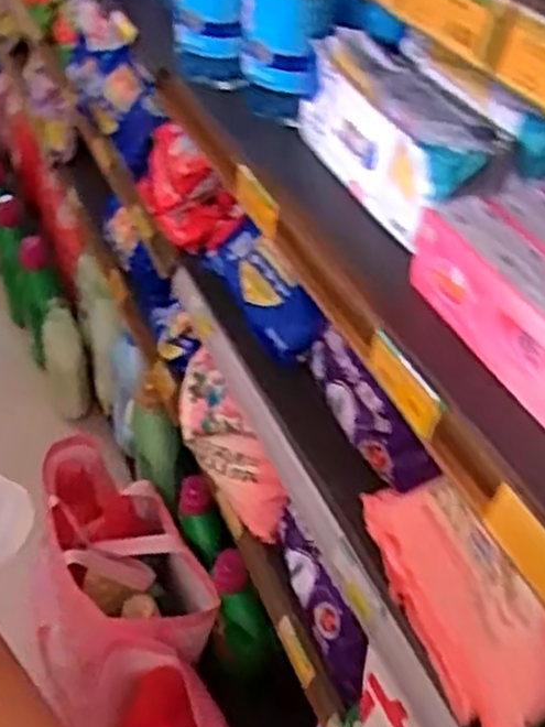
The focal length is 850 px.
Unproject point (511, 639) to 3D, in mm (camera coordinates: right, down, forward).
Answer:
(180, 207, 666)

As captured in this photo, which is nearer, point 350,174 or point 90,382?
point 350,174

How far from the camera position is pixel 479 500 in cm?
56.9

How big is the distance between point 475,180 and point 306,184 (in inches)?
8.40

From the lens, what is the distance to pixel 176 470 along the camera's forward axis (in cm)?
142.4

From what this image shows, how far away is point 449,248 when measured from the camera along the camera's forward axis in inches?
23.70

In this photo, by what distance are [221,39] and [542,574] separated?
1.925 feet

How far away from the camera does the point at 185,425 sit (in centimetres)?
116.5

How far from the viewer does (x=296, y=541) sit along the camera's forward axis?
3.656 feet

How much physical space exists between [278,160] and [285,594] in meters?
0.57

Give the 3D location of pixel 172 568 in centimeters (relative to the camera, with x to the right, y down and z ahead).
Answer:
(-15.9, 32.3, 137.6)

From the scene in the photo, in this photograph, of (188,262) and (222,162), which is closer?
(222,162)

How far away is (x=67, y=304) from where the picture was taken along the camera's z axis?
177.0 centimetres

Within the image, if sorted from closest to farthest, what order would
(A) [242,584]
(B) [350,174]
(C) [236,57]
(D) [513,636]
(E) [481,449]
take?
(E) [481,449] → (D) [513,636] → (B) [350,174] → (C) [236,57] → (A) [242,584]

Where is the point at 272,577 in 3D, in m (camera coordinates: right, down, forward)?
(0.000, 0.281, 1.153)

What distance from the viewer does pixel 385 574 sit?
2.639ft

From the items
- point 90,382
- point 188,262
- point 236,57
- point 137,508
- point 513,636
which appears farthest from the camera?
point 90,382

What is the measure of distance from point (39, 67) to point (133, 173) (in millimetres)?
566

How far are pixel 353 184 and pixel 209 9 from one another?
10.26 inches

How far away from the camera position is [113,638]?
1.25 metres

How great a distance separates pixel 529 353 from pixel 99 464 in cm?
109.9

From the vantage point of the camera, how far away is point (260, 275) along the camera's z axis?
1068 mm

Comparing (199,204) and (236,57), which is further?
(199,204)
